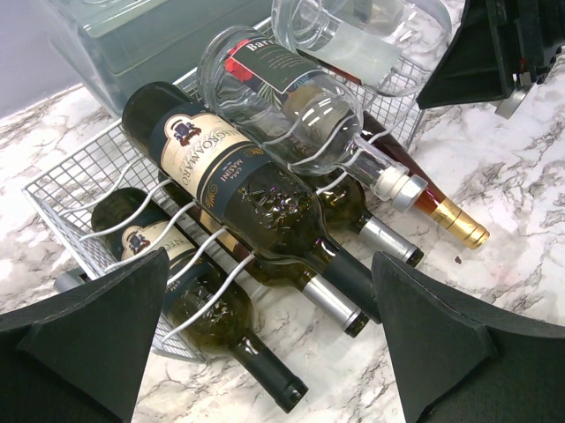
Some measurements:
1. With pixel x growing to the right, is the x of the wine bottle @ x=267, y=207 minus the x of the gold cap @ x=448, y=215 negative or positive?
Negative.
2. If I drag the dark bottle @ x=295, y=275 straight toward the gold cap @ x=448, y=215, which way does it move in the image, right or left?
Right.
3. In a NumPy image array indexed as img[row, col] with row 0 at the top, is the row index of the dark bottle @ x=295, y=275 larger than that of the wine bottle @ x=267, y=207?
Yes.
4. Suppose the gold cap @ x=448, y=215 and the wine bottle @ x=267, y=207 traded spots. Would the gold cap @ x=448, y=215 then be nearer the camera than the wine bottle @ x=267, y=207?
Yes.
